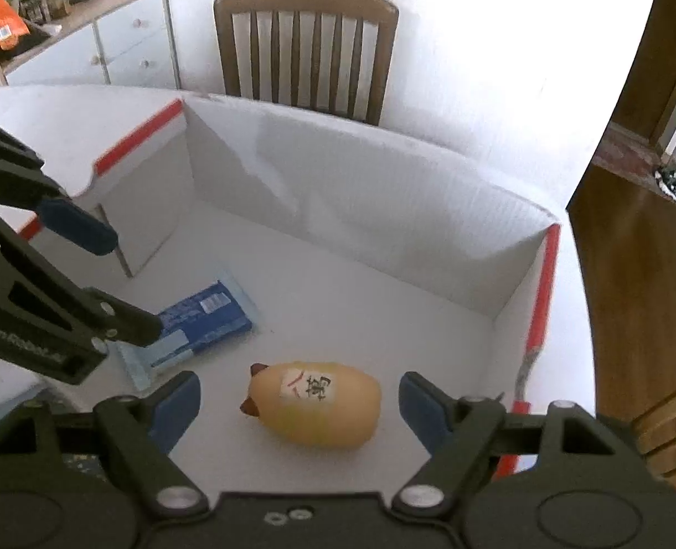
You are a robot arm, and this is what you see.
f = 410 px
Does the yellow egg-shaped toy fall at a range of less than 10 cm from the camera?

no

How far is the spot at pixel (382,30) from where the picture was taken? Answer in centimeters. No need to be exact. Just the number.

82

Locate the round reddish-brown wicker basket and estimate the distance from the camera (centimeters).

not in frame

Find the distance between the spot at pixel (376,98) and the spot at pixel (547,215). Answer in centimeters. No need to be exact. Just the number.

85

